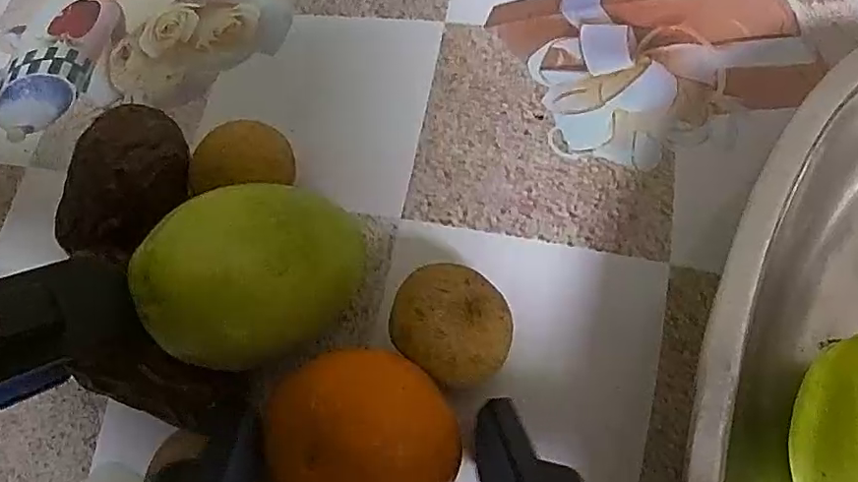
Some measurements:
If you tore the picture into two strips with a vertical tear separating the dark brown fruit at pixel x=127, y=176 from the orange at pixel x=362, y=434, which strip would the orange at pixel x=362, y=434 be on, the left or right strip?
right
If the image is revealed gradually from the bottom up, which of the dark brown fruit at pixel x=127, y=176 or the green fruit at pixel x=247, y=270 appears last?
the dark brown fruit
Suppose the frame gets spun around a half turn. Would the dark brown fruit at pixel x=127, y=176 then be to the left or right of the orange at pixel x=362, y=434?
right
